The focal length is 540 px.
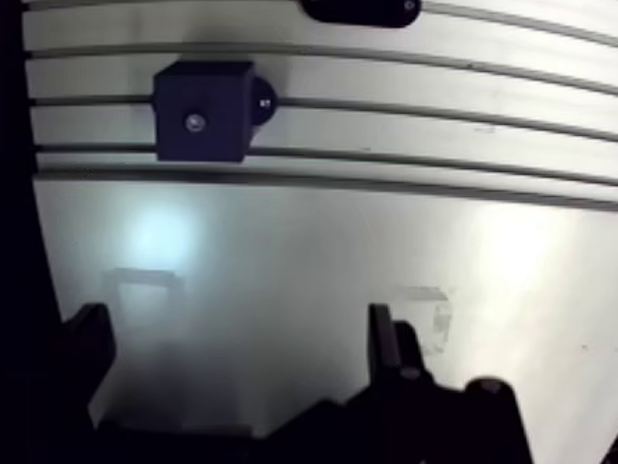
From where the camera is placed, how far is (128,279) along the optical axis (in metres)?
0.566

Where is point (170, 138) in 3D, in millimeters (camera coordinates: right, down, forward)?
(-116, -79, 431)

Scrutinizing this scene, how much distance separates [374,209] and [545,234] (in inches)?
7.44

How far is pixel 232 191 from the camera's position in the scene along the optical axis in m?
0.520

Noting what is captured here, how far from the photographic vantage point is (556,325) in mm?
586

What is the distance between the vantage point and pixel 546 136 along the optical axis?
491mm

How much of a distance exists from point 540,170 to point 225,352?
0.409 metres

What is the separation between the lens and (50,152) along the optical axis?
1.679ft

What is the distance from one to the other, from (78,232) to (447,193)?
390mm

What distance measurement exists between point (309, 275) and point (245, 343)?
120 millimetres

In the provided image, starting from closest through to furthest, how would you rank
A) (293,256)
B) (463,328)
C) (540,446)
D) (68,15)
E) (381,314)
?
(381,314) → (68,15) → (293,256) → (463,328) → (540,446)

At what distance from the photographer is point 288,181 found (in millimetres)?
519

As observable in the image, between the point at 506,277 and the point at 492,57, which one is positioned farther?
the point at 506,277

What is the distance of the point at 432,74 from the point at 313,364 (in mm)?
356

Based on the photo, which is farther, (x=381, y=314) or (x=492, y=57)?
(x=492, y=57)

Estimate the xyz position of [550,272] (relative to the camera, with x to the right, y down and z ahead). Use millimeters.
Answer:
(270, 44, 552)

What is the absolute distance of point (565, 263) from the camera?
1.787 ft

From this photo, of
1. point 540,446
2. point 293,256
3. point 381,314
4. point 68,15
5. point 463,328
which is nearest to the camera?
point 381,314

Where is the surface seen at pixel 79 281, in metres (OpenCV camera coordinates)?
(-0.263, 0.054, 0.568)

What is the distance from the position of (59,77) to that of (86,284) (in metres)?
0.234

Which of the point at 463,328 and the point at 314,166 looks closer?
the point at 314,166

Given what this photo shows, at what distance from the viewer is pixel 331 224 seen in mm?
533

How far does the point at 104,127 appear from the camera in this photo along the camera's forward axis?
0.498 meters
